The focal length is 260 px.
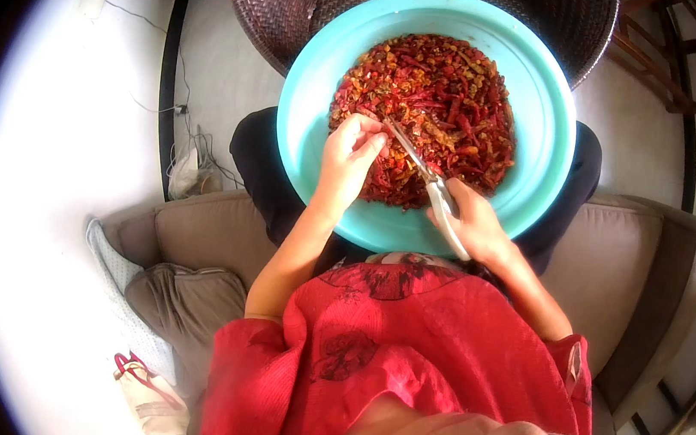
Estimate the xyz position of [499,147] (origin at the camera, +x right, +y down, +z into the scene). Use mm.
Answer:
(231, -113, 350)

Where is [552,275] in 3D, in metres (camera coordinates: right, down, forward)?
(0.421, 0.117, 0.416)

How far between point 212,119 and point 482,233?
1065 mm

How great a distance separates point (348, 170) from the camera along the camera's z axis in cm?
29.8

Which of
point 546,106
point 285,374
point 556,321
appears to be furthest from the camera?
point 556,321

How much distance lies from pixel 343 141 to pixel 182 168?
2.956 feet

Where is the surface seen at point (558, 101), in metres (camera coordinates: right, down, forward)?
(0.227, -0.136, 0.201)

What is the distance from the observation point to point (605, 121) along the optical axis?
574mm

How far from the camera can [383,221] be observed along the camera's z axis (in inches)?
16.40

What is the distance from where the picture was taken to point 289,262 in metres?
0.34

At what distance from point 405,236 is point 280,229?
0.21 metres

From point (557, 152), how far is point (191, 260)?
827 millimetres

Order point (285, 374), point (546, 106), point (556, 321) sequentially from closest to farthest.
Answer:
point (285, 374), point (546, 106), point (556, 321)

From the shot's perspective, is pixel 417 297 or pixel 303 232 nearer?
pixel 417 297

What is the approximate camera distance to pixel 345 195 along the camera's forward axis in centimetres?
30.8

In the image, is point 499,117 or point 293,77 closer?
point 293,77

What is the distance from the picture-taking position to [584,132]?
27.4 centimetres

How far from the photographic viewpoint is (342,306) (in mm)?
274

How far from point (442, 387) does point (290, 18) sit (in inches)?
22.50

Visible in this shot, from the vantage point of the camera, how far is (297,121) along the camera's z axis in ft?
0.97

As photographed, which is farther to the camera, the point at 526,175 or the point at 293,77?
the point at 526,175

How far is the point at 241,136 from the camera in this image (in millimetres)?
404

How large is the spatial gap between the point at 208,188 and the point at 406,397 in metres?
0.97
